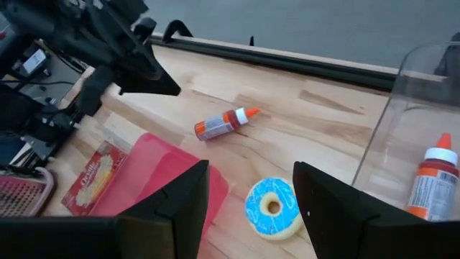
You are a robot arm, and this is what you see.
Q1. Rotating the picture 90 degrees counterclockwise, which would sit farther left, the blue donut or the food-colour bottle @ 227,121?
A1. the food-colour bottle

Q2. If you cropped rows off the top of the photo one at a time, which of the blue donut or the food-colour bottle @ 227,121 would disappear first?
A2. the food-colour bottle

